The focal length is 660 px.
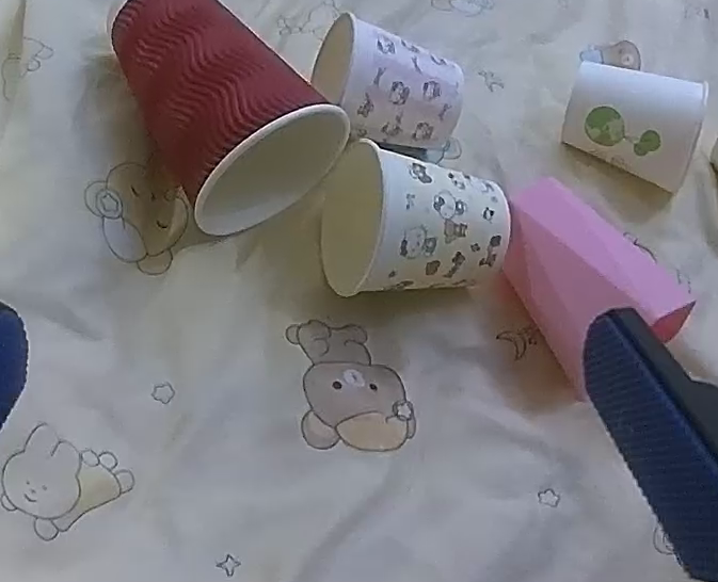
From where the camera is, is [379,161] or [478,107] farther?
[478,107]

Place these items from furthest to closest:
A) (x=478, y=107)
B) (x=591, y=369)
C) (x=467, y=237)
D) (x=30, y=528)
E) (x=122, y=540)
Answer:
(x=478, y=107), (x=467, y=237), (x=122, y=540), (x=30, y=528), (x=591, y=369)

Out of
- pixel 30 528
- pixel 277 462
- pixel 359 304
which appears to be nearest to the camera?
pixel 30 528

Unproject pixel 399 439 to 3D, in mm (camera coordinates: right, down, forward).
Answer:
(18, 64, 276)

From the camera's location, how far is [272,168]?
0.981 ft

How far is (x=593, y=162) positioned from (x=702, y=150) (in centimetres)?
9.0

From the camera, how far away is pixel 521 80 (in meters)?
0.422

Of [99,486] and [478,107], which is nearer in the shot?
[99,486]

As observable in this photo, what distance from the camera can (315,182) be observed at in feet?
1.101

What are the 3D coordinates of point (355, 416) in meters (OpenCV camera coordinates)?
(-0.001, 0.054, 0.279)

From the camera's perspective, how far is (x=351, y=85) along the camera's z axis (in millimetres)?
314

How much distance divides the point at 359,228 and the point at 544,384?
0.378ft

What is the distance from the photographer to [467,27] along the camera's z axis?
447 millimetres

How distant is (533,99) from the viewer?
41.3 centimetres

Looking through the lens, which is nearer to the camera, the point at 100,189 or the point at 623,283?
the point at 623,283

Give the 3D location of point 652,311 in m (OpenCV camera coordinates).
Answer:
(0.123, 0.014, 0.259)

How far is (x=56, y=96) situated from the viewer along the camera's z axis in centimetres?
30.4

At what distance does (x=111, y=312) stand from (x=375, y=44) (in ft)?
0.612

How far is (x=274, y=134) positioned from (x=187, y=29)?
7.6 cm

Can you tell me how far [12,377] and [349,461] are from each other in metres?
0.180

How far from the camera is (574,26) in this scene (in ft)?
1.506

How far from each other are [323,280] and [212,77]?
10.9 centimetres

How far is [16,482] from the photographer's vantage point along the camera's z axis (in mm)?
213
